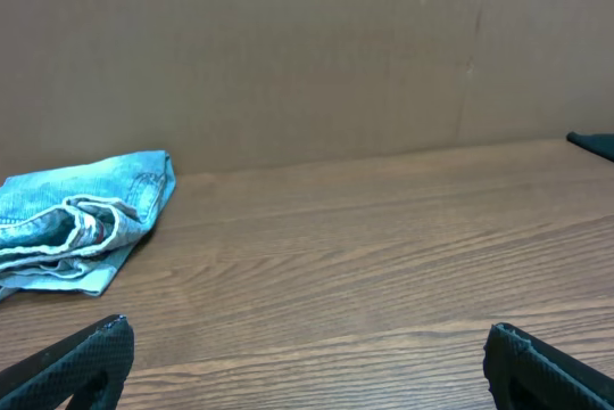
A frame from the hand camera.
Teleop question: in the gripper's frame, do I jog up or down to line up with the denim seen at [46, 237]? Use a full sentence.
In the gripper frame, pointing straight at the denim seen at [46, 237] requires the gripper to move down.
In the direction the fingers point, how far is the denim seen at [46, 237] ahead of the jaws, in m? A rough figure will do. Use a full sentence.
In the pointing direction, the distance still to close between the jaws and the denim seen at [46, 237] is 0.23 meters.
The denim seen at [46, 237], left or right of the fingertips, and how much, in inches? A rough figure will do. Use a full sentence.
The lateral shift required before the jaws line up with the denim seen at [46, 237] is 10 inches to the left.
